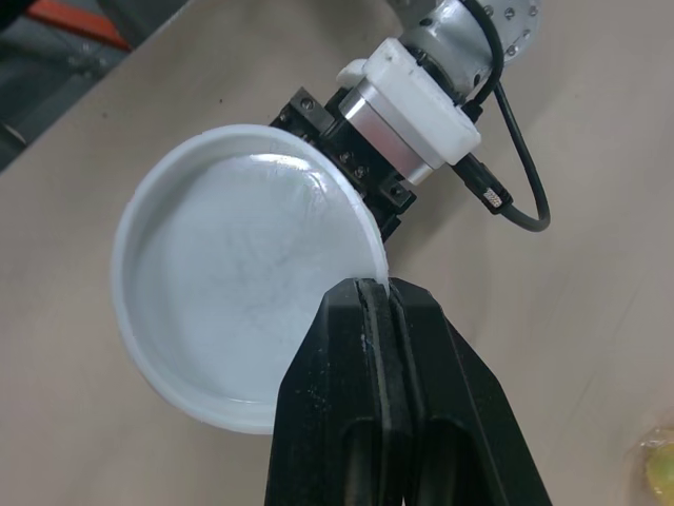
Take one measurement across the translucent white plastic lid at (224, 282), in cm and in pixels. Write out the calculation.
Real size ≈ 7.0 cm
Opposite edges: (148, 381), (322, 156)
Size in pixels = √((322 − 148)² + (381 − 156)²) = 284 px
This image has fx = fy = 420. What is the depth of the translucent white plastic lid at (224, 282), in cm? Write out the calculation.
Distance from the camera = focal length × real size ÷ size in pixels = 420 × 7.0 ÷ 284 = 10.4 cm
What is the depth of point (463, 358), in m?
0.07
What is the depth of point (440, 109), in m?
0.12
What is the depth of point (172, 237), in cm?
10.9
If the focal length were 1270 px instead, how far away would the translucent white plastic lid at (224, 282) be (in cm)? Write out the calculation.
Distance from the camera = focal length × real size ÷ size in pixels = 1270 × 7.0 ÷ 284 = 31.3 cm
